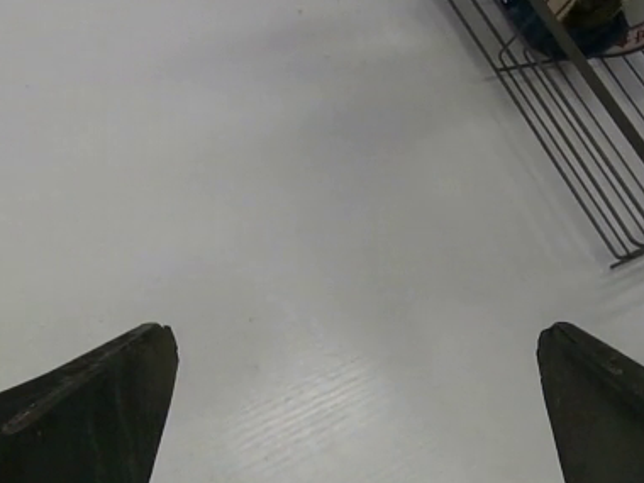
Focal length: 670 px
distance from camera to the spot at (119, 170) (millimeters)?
447
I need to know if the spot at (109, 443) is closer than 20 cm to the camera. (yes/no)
Yes
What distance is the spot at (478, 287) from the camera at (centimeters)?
47.6
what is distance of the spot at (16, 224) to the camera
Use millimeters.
411
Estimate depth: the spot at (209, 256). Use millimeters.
434
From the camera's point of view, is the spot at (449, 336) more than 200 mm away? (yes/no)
Yes
